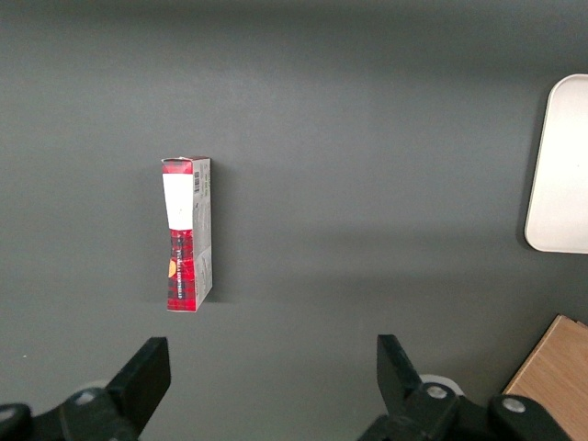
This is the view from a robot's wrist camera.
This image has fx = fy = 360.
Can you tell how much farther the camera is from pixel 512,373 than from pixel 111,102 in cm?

~9.5 cm

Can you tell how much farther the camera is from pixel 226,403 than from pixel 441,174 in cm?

~8.1 cm

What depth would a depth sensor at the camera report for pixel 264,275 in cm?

~56.6 cm

